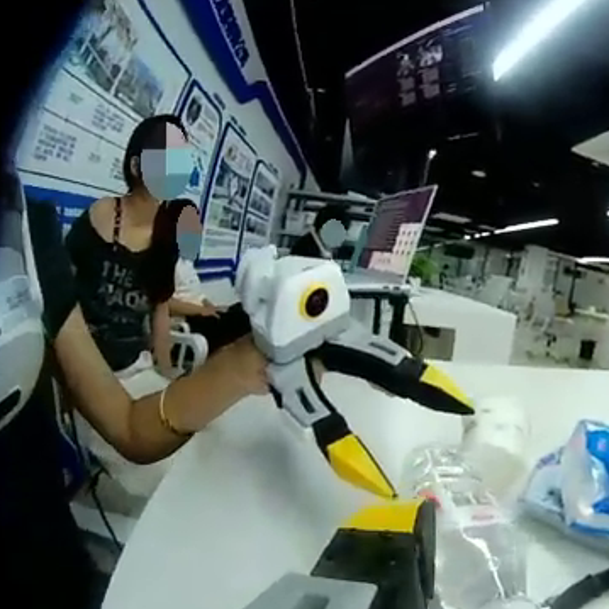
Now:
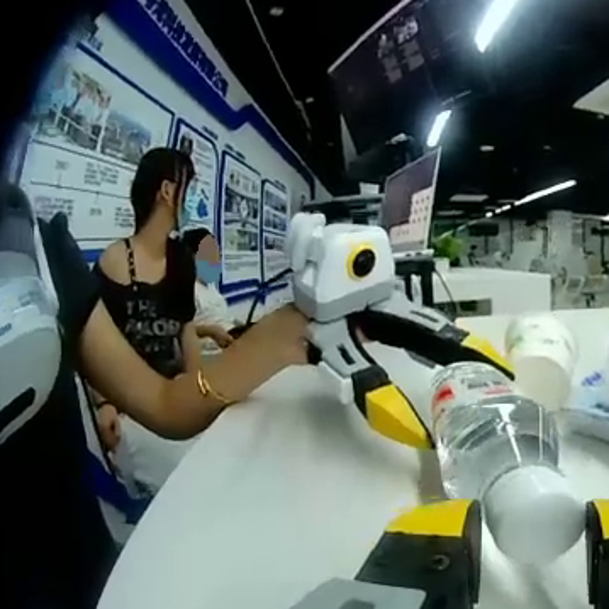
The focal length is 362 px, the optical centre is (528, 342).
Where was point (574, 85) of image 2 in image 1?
[576, 130]
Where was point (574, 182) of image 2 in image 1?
[556, 221]
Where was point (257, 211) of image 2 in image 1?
[245, 190]
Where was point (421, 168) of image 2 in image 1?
[413, 203]
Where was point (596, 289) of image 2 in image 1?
[559, 331]
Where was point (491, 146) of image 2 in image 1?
[482, 173]
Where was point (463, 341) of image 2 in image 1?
moved
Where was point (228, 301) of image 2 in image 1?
[201, 277]
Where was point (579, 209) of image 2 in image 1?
[556, 248]
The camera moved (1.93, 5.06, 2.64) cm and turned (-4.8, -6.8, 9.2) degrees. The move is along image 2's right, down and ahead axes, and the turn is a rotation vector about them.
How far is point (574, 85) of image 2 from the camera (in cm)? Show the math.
Same point in image 1: (576, 130)
Lens distortion: too large to triangulate
Depth by eye ≈ 304.2 cm
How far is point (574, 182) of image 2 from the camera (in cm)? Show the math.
Same point in image 1: (556, 221)
Lens distortion: too large to triangulate
Depth by eye ≈ 492.9 cm
